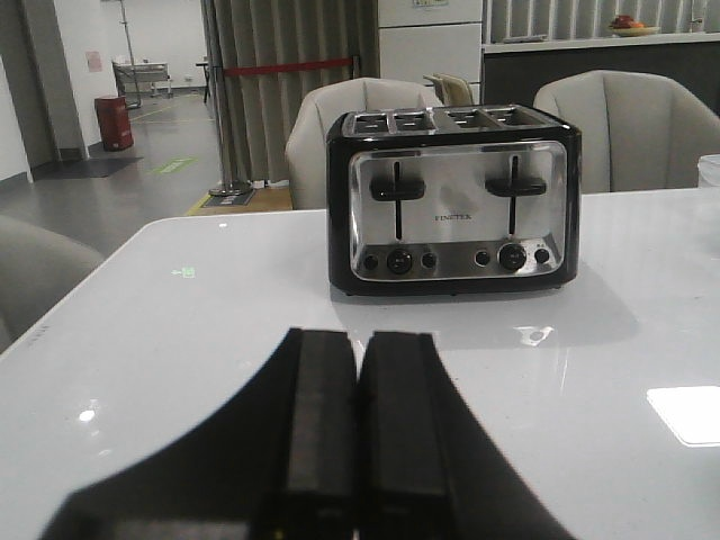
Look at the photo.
**Estimate the distance from the camera to point column 369, row 401.**
9.3 cm.

**Estimate how far from the lens point column 518, row 245 is.**
56.2 cm.

**Tell me how far it is between point column 668, row 363 and point column 412, row 486.**
45.9 cm.

**How far is it from point column 369, row 401 over to point column 36, row 309?**
70.9 cm.

**Depth to point column 671, row 89, please.**
145.4 cm.

